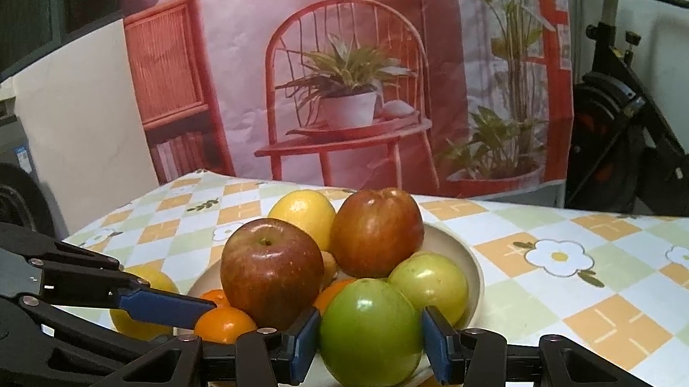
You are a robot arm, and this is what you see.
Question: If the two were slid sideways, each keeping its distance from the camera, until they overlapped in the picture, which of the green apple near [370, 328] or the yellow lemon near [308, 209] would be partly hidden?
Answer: the yellow lemon

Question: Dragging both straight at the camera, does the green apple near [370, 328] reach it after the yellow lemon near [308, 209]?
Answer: no

